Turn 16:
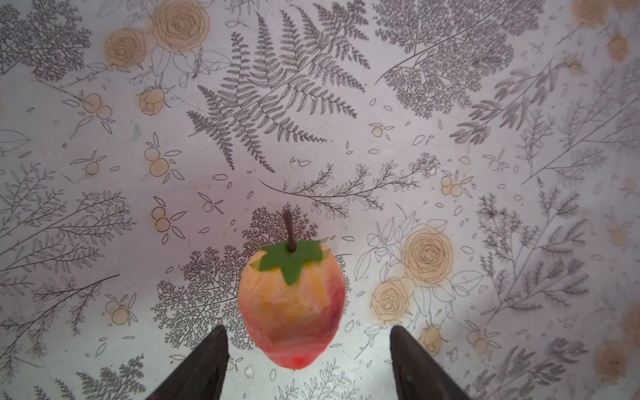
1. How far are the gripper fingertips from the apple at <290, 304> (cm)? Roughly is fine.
around 2 centimetres
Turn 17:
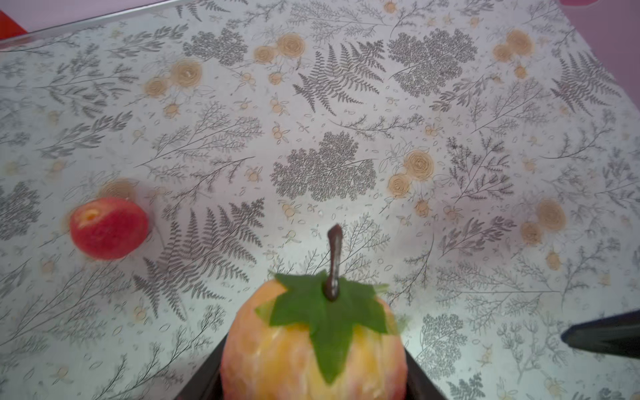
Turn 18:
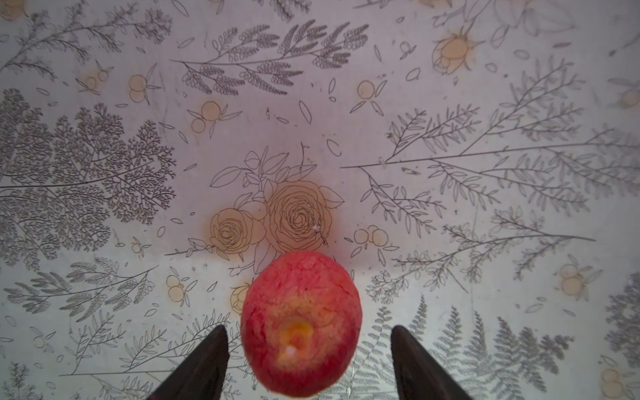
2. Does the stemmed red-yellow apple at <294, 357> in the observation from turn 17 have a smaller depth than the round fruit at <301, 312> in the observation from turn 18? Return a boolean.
true
